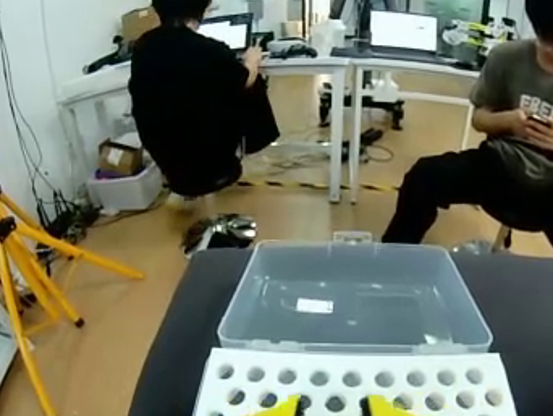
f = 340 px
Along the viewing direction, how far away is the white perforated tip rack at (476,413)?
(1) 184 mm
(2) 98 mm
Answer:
(2)
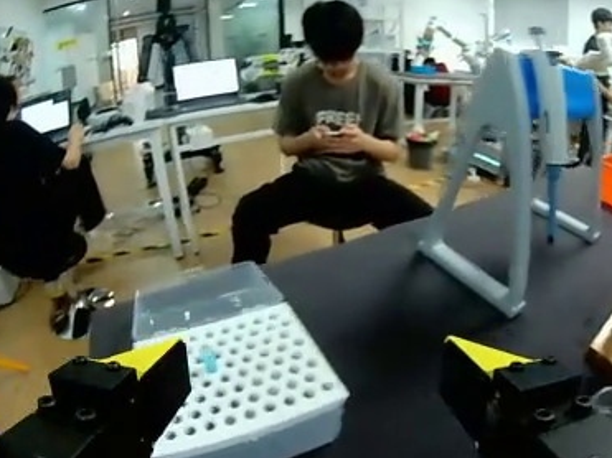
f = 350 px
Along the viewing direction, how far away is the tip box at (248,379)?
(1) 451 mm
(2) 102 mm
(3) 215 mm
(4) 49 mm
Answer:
(3)
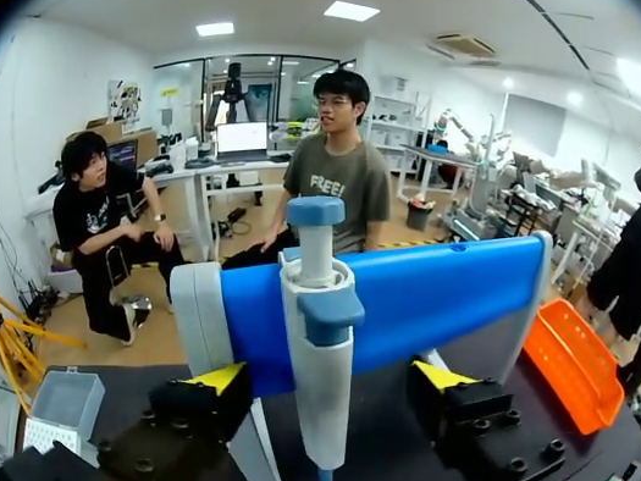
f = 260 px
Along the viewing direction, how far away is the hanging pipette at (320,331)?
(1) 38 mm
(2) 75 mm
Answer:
(2)
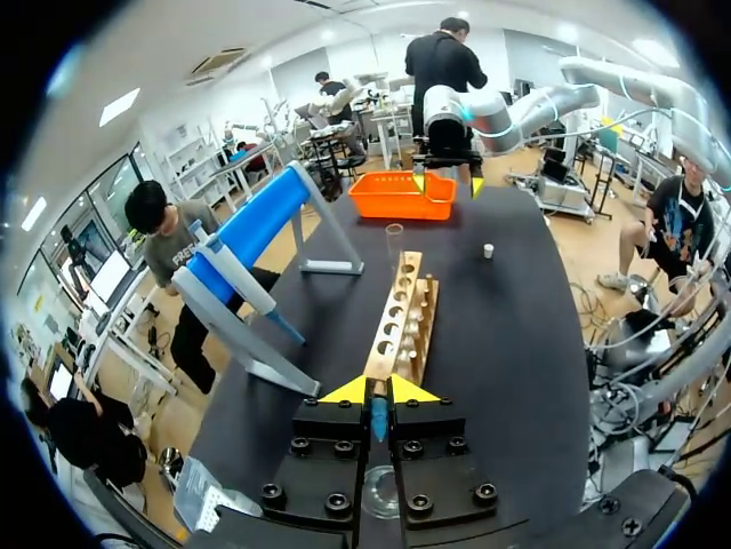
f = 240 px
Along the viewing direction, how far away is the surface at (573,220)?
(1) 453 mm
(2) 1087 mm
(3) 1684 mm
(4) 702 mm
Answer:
(3)
